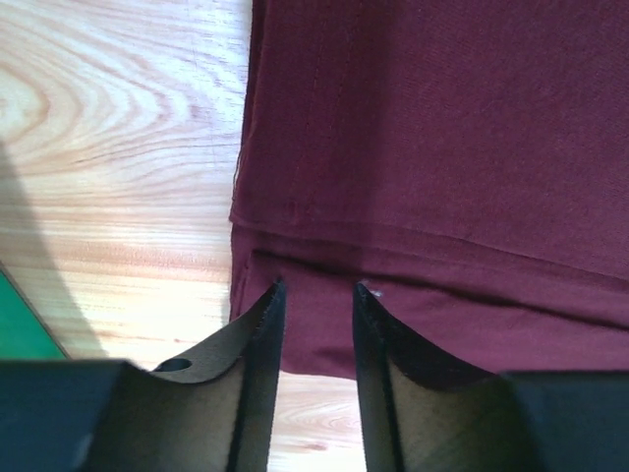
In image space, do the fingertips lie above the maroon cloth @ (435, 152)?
no
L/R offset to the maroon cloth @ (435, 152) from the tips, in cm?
3.3 cm right
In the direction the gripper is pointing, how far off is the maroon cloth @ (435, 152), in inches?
roughly 0.3 in
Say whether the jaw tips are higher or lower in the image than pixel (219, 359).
higher
